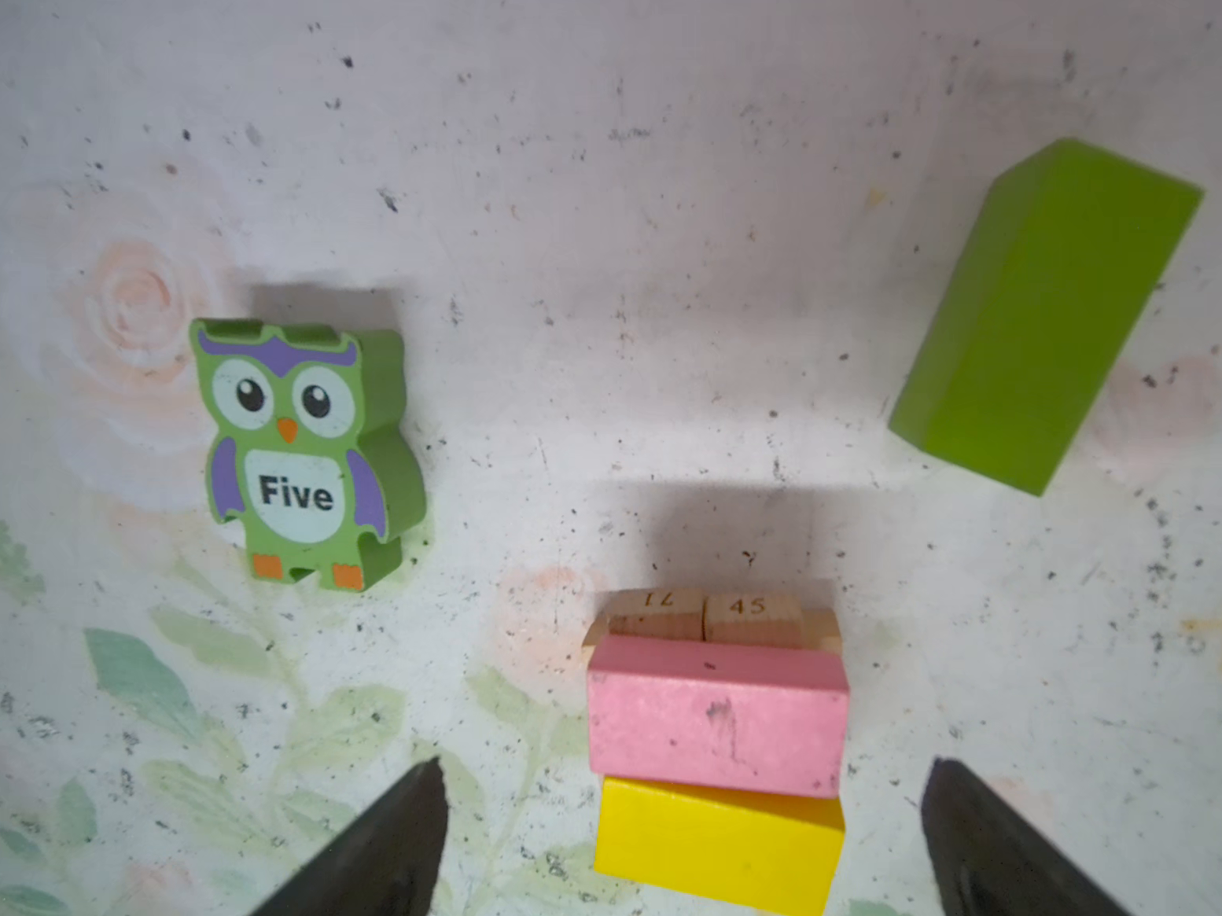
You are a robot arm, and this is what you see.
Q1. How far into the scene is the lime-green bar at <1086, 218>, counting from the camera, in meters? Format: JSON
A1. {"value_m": 0.101}

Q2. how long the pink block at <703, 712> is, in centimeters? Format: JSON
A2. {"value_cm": 5.9}

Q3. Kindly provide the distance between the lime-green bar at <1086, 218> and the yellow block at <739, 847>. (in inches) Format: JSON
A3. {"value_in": 5.9}

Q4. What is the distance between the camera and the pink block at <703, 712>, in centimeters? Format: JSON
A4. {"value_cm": 12.3}

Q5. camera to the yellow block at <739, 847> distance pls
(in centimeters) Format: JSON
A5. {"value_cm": 13.1}

